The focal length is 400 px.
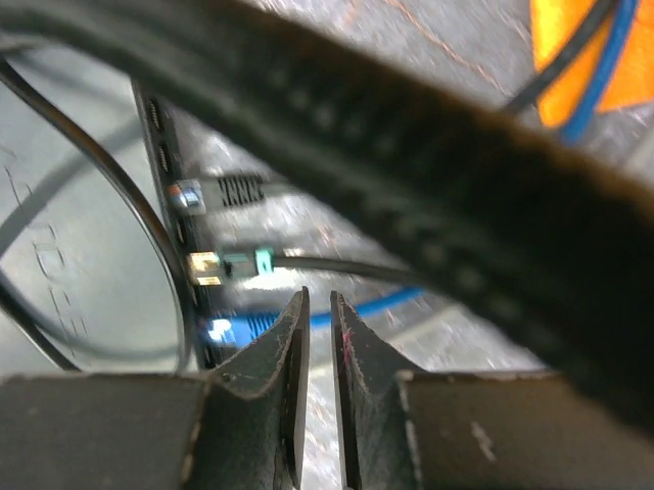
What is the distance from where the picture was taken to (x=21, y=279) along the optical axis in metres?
0.19

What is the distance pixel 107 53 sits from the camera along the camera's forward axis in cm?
14.5

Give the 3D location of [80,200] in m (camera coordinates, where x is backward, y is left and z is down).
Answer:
(-0.168, 0.104, -0.019)

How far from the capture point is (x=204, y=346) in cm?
18.0

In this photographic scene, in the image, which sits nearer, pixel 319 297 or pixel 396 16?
pixel 396 16

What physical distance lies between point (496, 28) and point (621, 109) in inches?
2.13

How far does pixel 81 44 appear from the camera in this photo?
14.6 cm

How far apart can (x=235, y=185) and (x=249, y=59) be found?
0.05 metres

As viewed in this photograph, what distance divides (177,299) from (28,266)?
7.8 cm

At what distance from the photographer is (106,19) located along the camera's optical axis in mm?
139

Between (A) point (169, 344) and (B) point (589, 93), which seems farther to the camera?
(A) point (169, 344)

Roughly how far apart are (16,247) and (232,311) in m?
0.10

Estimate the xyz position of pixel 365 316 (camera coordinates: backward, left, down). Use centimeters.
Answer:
(-11.6, -1.2, 2.1)

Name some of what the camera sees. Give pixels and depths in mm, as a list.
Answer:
- green-booted plug (232,262): 162 mm
- black plug (220,192): 156 mm
- blue plug (230,331): 175 mm

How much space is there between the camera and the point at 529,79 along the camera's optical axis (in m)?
0.14

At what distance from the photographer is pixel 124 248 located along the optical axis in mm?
172

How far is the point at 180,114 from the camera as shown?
15.6 cm

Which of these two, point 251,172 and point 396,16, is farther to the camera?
point 251,172
